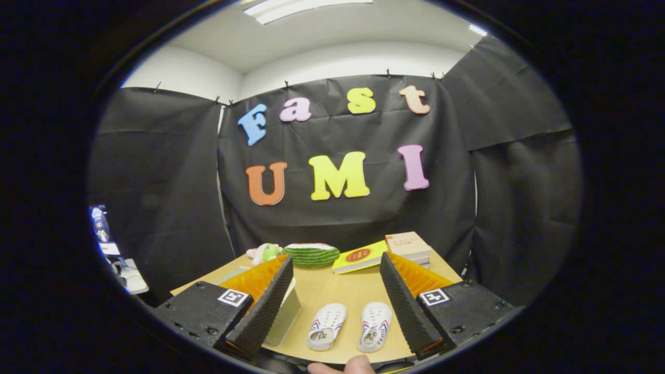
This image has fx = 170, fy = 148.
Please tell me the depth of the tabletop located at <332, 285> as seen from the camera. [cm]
58.1 centimetres.
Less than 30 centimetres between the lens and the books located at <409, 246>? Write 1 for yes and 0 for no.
0
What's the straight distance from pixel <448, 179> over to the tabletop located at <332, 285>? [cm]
88.7 centimetres.
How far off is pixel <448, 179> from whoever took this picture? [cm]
82.6 centimetres.
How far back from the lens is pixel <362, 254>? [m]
0.713 metres.
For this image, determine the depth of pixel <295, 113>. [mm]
988 millimetres.
